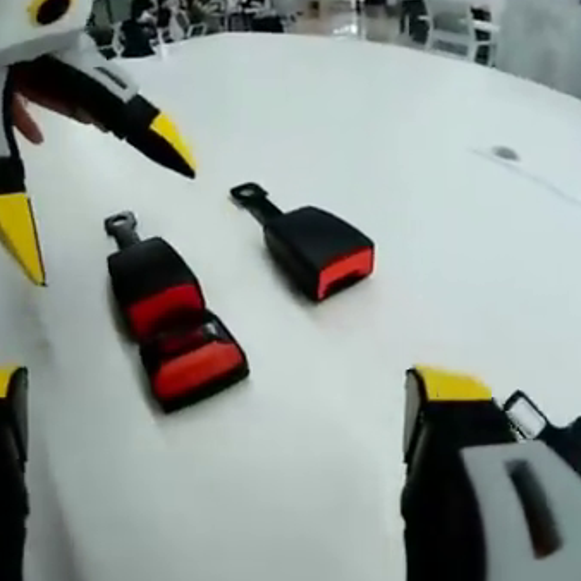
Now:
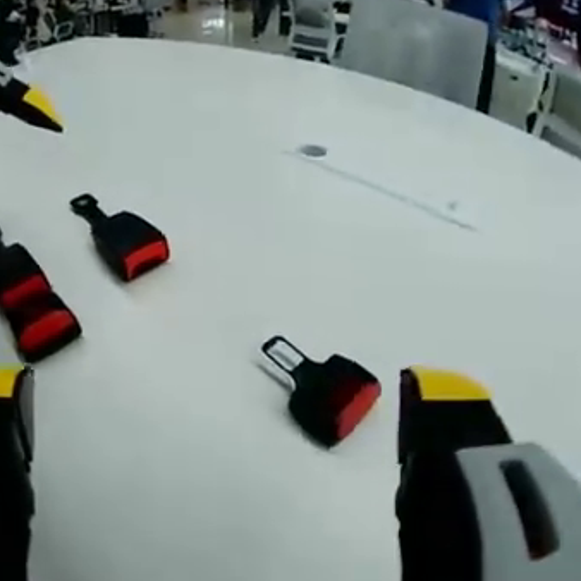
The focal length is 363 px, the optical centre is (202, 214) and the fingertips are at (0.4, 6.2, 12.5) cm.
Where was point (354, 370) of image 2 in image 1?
out of view
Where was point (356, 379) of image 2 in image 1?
out of view
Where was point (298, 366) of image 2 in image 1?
[543, 434]
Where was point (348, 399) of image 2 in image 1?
out of view
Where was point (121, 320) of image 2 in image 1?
[308, 355]
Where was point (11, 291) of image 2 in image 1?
[144, 303]
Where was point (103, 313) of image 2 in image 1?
[283, 345]
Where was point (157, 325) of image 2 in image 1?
[360, 369]
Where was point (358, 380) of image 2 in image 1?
out of view
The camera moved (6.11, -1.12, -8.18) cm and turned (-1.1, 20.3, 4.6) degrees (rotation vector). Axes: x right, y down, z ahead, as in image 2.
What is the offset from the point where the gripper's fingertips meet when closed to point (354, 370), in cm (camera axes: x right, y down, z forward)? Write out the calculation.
In image 1: out of view, so can't triangulate
Depth by eye: about 20.2 cm
Right of the camera: about 9.7 cm
Down from the camera: about 10.0 cm
Offset = (right, down, depth) - fingertips = (9.7, 10.0, 20.2) - (0.4, 6.2, 12.5) = (9.3, 3.8, 7.7) cm
Between the fingers? no
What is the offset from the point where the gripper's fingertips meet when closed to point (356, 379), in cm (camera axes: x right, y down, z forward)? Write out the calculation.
In image 1: out of view, so can't triangulate
Depth by eye: about 19.6 cm
Right of the camera: about 9.6 cm
Down from the camera: about 10.3 cm
Offset = (right, down, depth) - fingertips = (9.6, 10.3, 19.6) - (0.4, 6.2, 12.5) = (9.2, 4.1, 7.1) cm
Between the fingers? no
